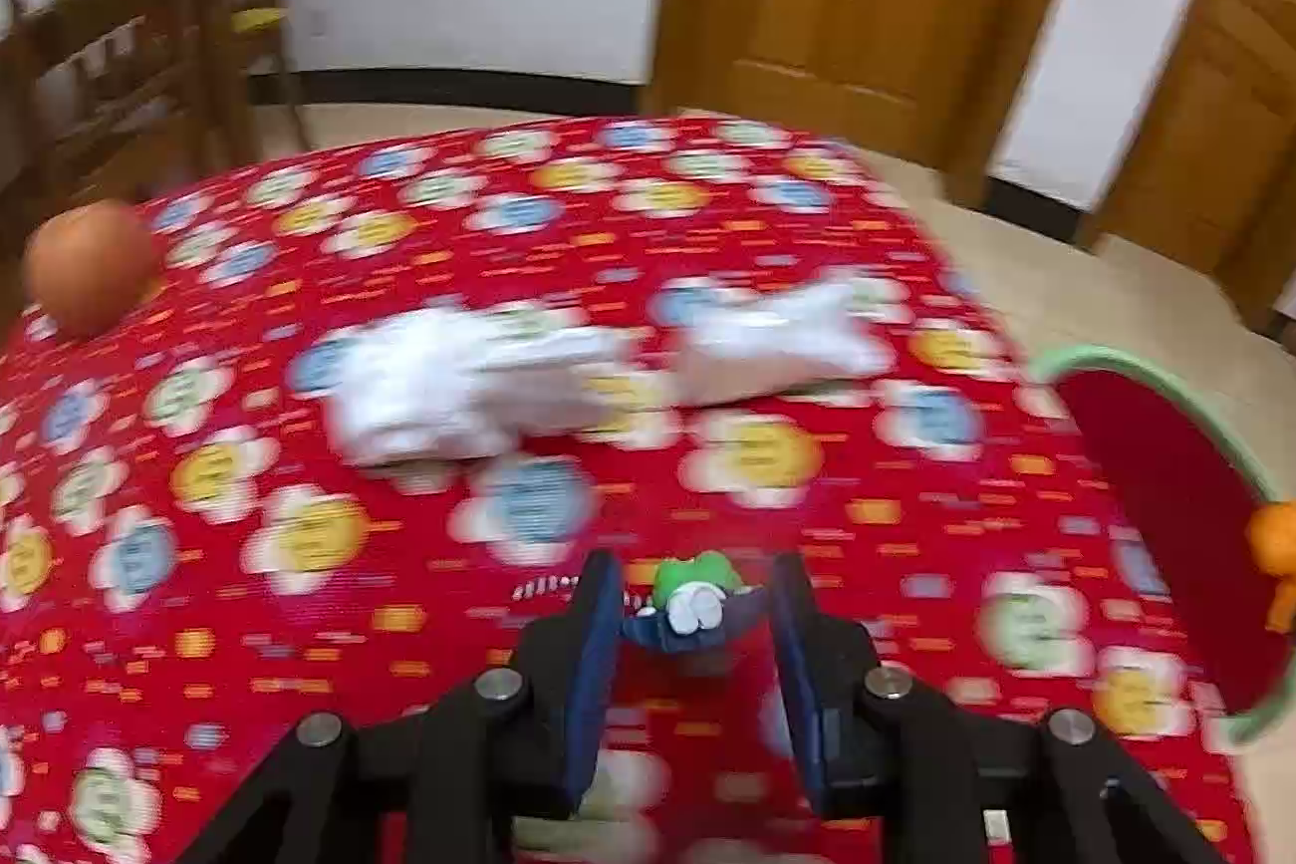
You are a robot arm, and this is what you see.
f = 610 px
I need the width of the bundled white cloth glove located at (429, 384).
I'd say 4.1 cm.
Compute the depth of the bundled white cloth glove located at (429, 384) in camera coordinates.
It's about 15.3 cm away.
